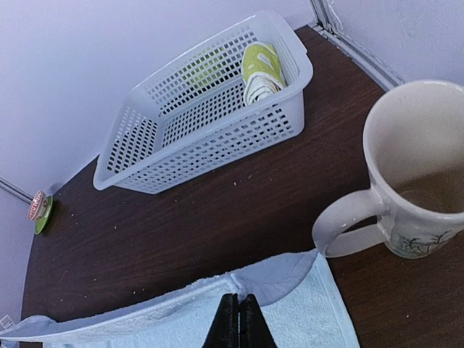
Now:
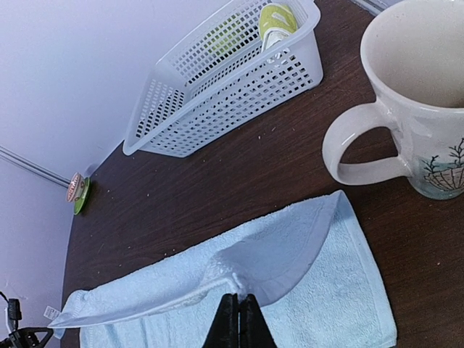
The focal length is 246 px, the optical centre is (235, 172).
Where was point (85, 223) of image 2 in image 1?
[46, 245]
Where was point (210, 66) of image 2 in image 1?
[187, 98]
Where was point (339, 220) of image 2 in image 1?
[315, 275]
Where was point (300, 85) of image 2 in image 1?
[281, 135]
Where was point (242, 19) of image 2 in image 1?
[225, 54]
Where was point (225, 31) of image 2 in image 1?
[206, 65]
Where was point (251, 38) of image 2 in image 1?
[232, 74]
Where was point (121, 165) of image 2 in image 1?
[87, 189]
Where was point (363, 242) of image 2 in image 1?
[337, 297]
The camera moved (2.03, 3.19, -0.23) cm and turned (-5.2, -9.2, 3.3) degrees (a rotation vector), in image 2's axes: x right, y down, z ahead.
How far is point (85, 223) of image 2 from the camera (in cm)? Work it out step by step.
Match in image 1: (46, 245)
Lens distortion: too large to triangulate
Depth by eye ≈ 68.8 cm
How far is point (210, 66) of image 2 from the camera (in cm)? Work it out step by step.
Match in image 1: (187, 98)
Lens distortion: too large to triangulate
Depth by eye ≈ 49.2 cm
